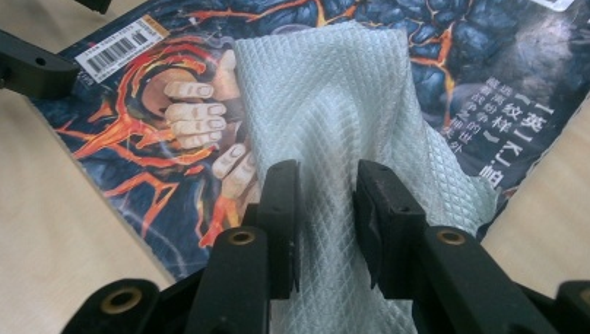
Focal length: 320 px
- the point at 162,274 camera range: 11.2 cm
- the magazine near 170,79 to the point at 257,130 dist: 6.1 cm
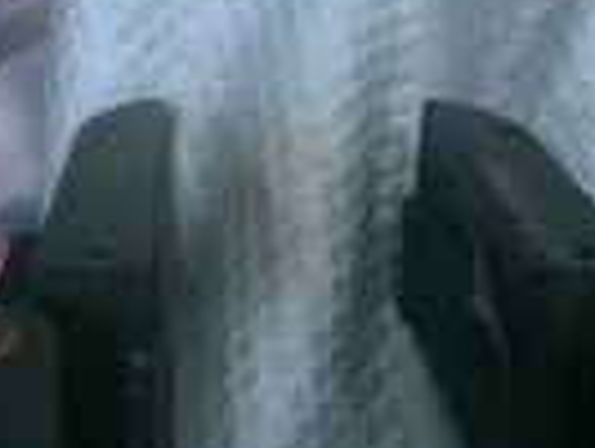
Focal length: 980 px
- the point at 463,360 camera range: 8.4 cm
- the point at 306,194 to the point at 234,275 dist: 1.0 cm
